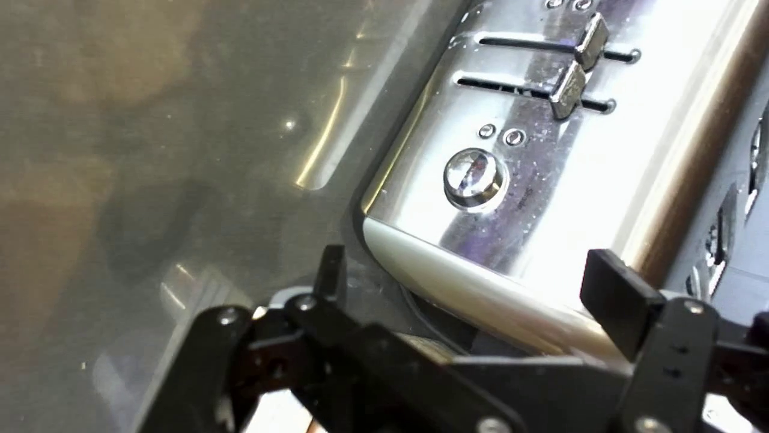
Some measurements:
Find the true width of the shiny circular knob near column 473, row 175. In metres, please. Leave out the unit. 0.039
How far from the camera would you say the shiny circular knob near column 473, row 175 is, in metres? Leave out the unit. 0.279
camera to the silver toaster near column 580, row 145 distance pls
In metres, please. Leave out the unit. 0.261
